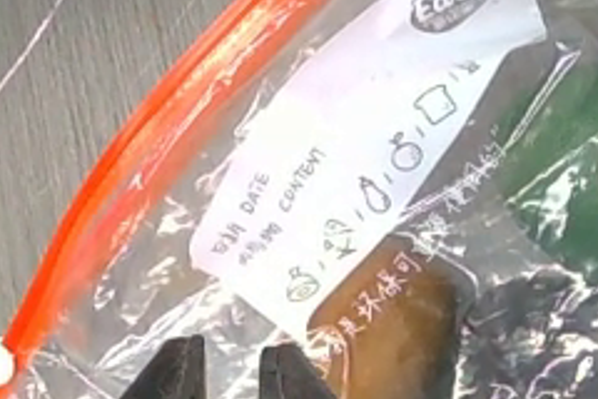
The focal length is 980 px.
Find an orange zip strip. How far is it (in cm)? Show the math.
Position in the image: (242, 41)
Endpoints: (197, 40), (248, 84)
Size in the image = √((248 − 197)² + (84 − 40)²) = 67 px
True size ≈ 1.9 cm
Distance = focal length × true size ÷ size in the image = 980 × 1.9 ÷ 67 = 27.8 cm
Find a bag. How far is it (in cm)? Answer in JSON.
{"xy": [559, 258], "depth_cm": 27.6}
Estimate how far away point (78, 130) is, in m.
0.40
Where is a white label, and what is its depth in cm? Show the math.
Position in the image: (352, 133)
Endpoints: (303, 65), (432, 171)
Size in the image = √((432 − 303)² + (171 − 65)²) = 167 px
True size ≈ 5.0 cm
Distance = focal length × true size ÷ size in the image = 980 × 5.0 ÷ 167 = 29.3 cm
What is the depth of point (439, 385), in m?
0.28
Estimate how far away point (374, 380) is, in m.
0.28
